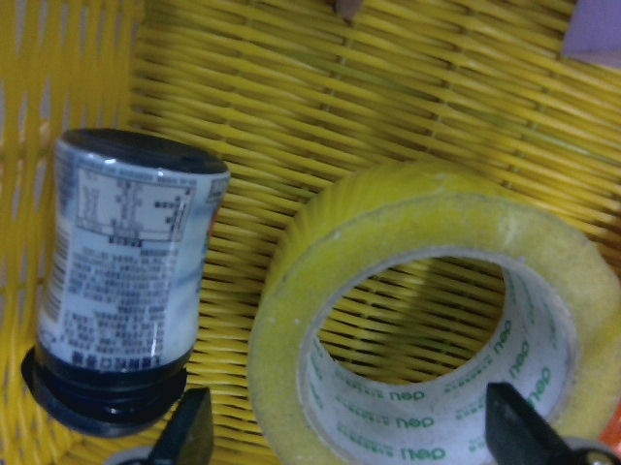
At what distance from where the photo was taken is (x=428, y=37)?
14.6cm

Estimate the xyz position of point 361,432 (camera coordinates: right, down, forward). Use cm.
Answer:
(1.6, 7.2, 15.8)

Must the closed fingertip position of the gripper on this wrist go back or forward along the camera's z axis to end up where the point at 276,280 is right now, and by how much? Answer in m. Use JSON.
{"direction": "back", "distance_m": 0.035}

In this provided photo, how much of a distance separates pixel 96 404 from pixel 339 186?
10.0 centimetres

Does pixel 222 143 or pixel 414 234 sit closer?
pixel 414 234

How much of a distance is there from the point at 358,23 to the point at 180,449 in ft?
0.442

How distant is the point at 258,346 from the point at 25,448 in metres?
0.107

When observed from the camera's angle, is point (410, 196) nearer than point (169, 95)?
Yes

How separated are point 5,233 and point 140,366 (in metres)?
0.053

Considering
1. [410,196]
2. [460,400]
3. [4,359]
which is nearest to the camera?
[410,196]

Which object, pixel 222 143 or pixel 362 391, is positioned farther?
pixel 362 391

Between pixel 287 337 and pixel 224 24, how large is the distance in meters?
0.101

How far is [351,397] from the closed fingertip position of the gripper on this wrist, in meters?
0.014

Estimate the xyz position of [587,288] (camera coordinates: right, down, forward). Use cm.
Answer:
(7.4, 1.6, 12.2)

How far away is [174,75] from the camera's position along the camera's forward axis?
5.92 inches

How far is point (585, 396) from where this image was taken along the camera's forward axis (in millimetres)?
136

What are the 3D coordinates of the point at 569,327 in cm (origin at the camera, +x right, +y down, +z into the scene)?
(7.3, 2.8, 12.9)

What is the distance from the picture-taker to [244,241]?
17.1 centimetres

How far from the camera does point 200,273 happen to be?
0.141 metres

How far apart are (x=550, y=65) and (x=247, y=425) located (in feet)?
0.610

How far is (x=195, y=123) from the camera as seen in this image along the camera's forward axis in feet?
0.510

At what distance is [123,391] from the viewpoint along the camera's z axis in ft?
0.434

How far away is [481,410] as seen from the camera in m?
0.166

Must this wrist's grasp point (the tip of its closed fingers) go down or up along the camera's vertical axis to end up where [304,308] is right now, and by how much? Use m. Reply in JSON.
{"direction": "up", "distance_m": 0.038}

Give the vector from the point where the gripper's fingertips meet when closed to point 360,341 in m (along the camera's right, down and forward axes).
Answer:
(0.007, -0.014, 0.025)

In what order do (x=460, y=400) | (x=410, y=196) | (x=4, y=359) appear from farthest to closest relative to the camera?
(x=460, y=400) → (x=4, y=359) → (x=410, y=196)

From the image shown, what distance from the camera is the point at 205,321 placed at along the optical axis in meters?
0.183
